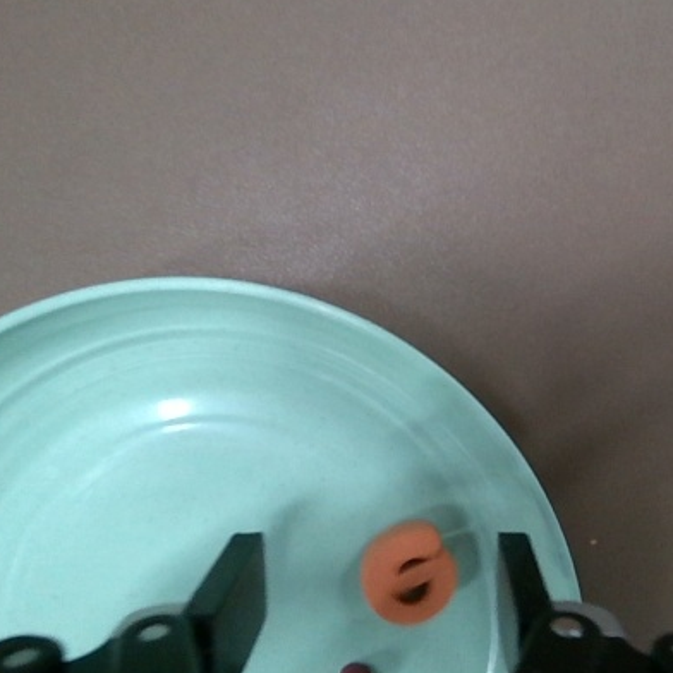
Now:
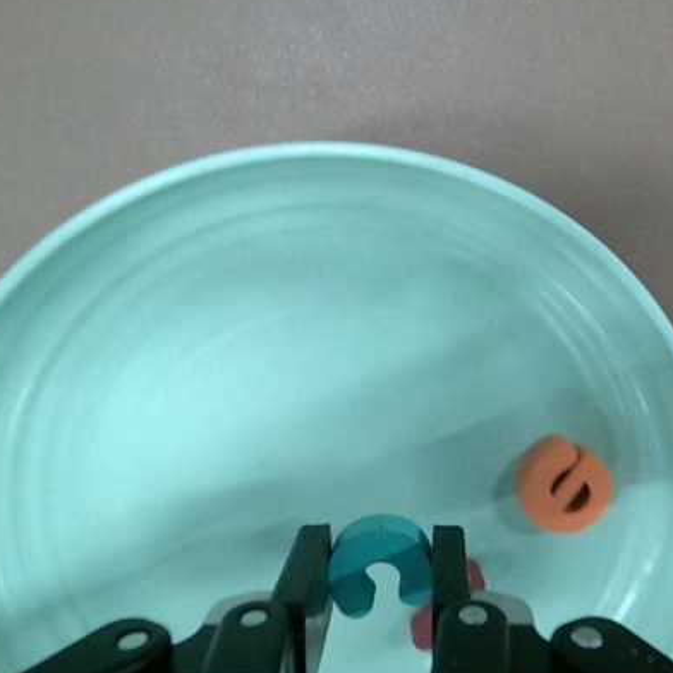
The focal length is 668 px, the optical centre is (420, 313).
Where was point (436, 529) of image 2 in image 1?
on the gripper
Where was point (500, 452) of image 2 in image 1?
[348, 550]
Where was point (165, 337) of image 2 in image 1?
[20, 490]
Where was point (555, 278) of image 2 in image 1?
[346, 376]
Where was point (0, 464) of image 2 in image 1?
out of view
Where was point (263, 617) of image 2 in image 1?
on the gripper
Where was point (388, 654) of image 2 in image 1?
out of view
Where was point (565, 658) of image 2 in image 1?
on the gripper
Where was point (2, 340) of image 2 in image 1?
out of view
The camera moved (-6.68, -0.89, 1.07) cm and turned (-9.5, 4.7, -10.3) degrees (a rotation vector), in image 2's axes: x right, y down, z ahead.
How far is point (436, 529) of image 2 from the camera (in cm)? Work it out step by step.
Match in image 1: it moves with the camera, so can't triangulate
Estimated depth ≈ 15.8 cm
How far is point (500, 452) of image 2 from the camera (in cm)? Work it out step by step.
Match in image 1: (348, 550)
Lens distortion: small
Without the rotation = (348, 550) rotated by (9.5, -4.7, 10.3) degrees = (266, 413)
Shift in x = 266 - 500 = -234 px
Pixels from centre = 266 - 420 = -154 px
Depth = (focal length * move right - pixels from centre * move ahead) / shift = (668 * (-6.68) - (-154) * 1.07) / (-234) = (-4462.24 - (-164.78)) / (-234) = -4297.46 / (-234) = 18.4 cm
